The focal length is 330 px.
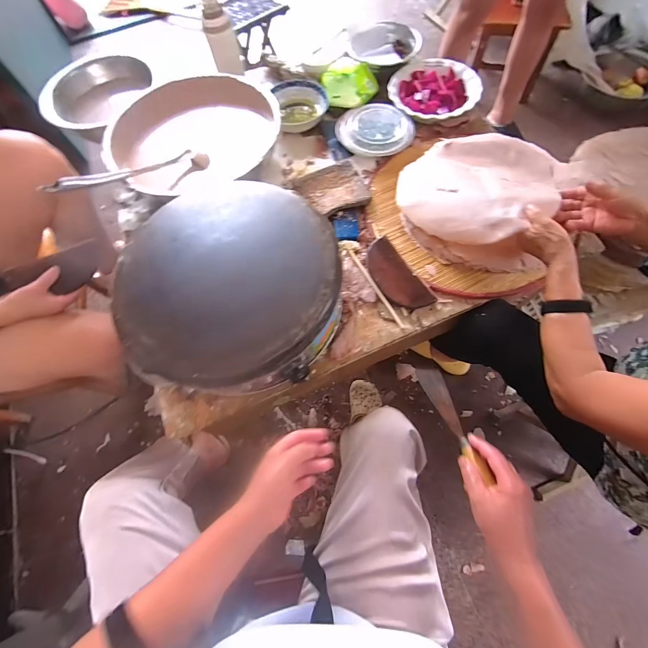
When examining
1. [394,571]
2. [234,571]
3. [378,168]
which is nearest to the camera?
[234,571]

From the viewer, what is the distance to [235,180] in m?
0.654

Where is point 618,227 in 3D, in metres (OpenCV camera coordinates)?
(0.538, -0.177, 0.599)

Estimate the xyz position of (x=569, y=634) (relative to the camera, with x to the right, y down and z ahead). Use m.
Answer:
(0.251, 0.318, 0.335)

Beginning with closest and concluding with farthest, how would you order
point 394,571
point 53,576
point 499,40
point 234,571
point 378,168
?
1. point 234,571
2. point 394,571
3. point 378,168
4. point 53,576
5. point 499,40

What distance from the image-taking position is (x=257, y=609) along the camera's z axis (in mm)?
505

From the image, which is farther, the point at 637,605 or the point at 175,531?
the point at 637,605

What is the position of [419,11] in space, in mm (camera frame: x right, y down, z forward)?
(515, -1687, 1772)

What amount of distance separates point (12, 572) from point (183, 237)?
3.466ft

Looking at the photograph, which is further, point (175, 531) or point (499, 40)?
point (499, 40)

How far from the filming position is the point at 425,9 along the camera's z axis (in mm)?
1774

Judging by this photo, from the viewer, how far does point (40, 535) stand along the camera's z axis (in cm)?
94.2

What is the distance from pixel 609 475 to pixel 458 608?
20.78 inches

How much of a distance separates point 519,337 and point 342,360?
362 mm

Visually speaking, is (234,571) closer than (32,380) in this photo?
Yes

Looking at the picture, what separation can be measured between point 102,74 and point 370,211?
0.783 metres

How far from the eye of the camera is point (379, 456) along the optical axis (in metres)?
0.484

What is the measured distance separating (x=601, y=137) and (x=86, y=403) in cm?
165.6

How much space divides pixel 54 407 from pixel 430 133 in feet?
4.448

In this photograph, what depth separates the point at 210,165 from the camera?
0.718 metres

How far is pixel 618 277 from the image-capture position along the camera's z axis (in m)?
0.801

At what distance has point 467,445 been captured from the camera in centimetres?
44.6

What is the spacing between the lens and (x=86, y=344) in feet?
2.365
